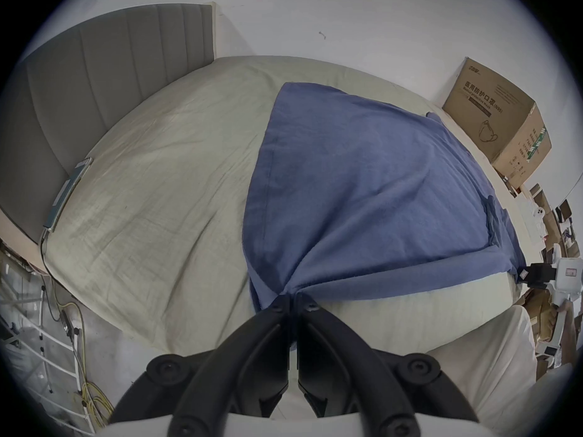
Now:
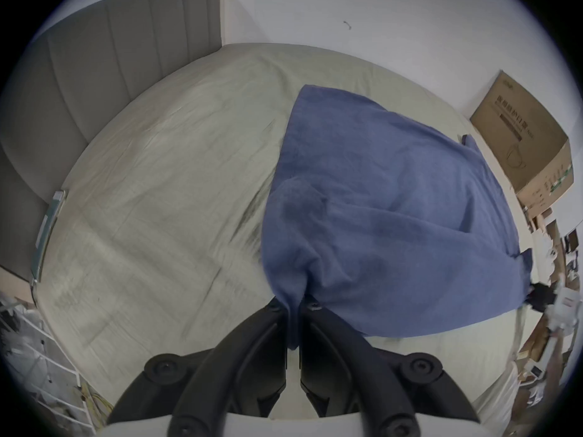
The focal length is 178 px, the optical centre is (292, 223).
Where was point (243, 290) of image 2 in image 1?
[249, 178]
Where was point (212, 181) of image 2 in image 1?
[225, 132]
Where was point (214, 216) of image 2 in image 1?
[228, 146]
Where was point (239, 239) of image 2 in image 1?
[246, 155]
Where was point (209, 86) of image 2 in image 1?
[213, 86]
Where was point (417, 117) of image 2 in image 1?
[379, 101]
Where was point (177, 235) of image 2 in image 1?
[202, 157]
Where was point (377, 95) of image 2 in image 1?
[344, 88]
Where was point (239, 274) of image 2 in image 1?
[246, 171]
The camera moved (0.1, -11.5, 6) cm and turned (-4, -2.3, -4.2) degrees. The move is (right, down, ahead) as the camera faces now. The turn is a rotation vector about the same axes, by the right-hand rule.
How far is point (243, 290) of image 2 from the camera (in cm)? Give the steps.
Match in image 1: (249, 178)
Lens distortion: small
Without the rotation = (249, 178) rotated by (4, 2.3, 4.2) degrees = (260, 162)
Shift in y = 162 - 290 = -128 px
Pixels from centre = 162 - 223 = -61 px
Depth = (focal length × move down - pixels from centre × move ahead) / shift = (178 × (-11.5) - (-61) × 6) / (-128) = (-2047 - (-366)) / (-128) = -1681 / (-128) = 13.1 cm
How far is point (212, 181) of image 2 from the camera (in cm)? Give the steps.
Match in image 1: (225, 132)
Lens distortion: too large to triangulate
Estimated depth ≈ 16.3 cm
